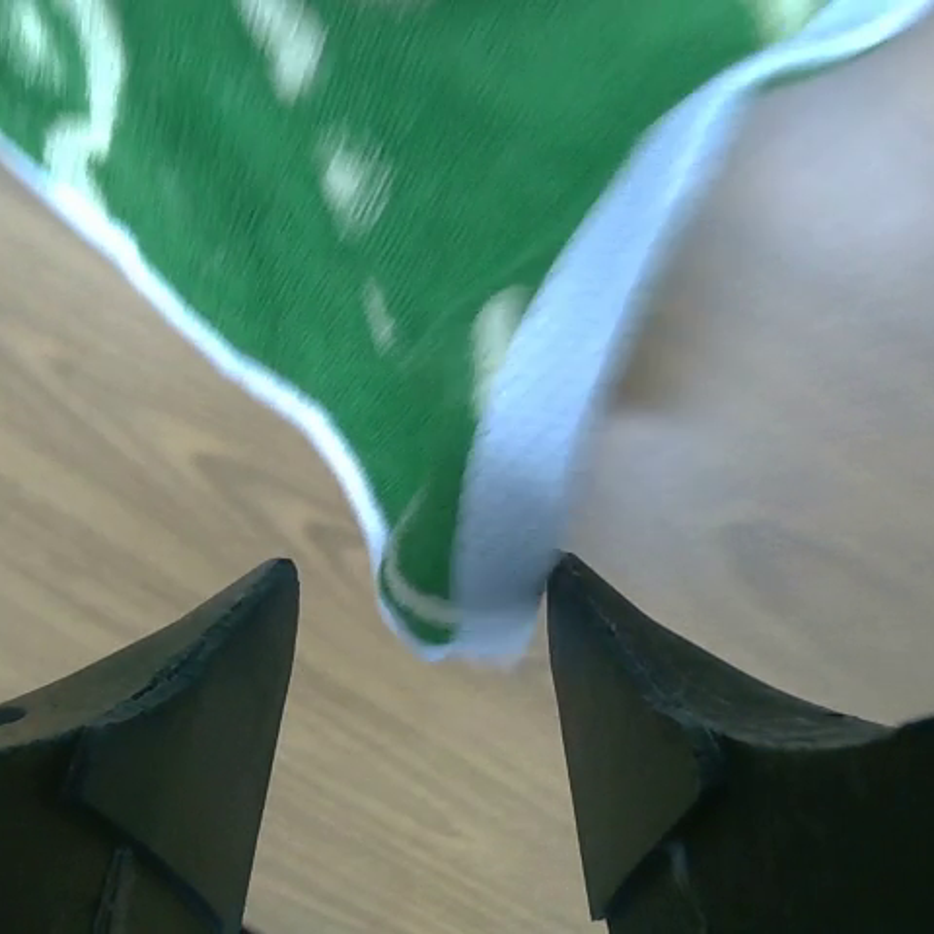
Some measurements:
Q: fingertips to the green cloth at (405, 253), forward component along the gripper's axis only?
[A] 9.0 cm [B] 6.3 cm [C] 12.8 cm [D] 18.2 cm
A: [B] 6.3 cm
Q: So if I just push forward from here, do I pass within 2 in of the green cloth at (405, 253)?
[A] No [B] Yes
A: [B] Yes
